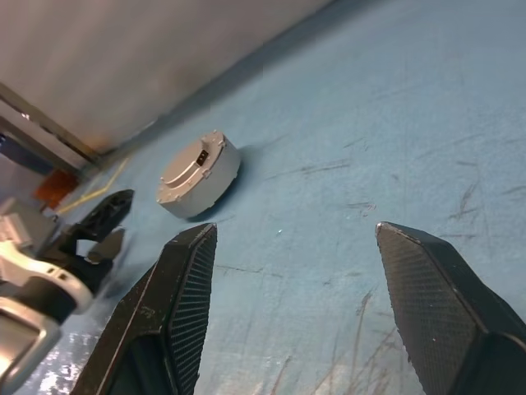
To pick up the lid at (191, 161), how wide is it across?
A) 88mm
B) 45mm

A

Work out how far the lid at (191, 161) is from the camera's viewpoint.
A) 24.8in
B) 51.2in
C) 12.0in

C

